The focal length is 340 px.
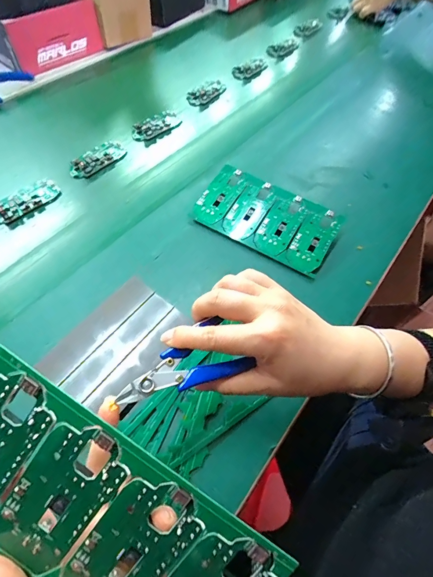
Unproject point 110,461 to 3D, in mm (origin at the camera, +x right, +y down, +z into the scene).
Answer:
(-56, 90, 176)

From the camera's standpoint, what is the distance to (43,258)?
0.424 meters

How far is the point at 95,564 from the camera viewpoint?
0.186 m

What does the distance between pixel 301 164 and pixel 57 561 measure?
2.104 ft

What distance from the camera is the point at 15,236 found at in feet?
1.443

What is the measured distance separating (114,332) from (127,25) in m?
0.678

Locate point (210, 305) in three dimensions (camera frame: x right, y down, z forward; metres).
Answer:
(-0.005, 0.013, 0.246)

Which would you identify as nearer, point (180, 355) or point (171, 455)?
point (180, 355)

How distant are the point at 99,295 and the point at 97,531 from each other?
25.6 centimetres

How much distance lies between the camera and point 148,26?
723 mm

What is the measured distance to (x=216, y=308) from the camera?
0.244 meters

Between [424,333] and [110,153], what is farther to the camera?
[110,153]

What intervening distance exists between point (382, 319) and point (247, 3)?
0.879m

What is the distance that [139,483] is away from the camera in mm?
176

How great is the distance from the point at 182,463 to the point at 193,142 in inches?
18.89

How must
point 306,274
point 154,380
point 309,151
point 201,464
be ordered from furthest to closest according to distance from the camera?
point 309,151, point 306,274, point 201,464, point 154,380

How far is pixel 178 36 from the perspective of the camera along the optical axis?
77.8cm

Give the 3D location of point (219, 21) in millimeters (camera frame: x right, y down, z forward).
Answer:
(9, -707, 888)

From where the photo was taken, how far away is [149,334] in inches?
14.34

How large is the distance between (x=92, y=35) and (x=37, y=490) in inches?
31.38

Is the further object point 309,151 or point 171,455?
point 309,151

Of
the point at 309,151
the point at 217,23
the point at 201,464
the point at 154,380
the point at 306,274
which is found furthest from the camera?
the point at 217,23

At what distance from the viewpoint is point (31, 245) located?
0.428m
